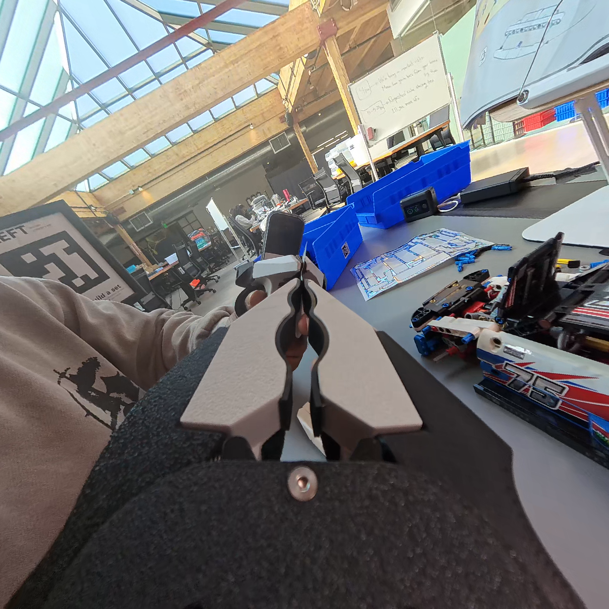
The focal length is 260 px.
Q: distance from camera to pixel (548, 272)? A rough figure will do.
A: Pixel (548, 272) sits about 18 centimeters away.
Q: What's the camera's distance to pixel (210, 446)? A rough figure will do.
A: Its depth is about 6 centimeters.
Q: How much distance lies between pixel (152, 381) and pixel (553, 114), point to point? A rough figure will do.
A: Roughly 585 centimeters in a straight line.
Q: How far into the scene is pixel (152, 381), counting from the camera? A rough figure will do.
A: About 37 centimeters.
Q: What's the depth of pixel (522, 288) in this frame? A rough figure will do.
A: 18 centimeters from the camera.
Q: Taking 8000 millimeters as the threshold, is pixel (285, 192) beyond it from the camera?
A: No
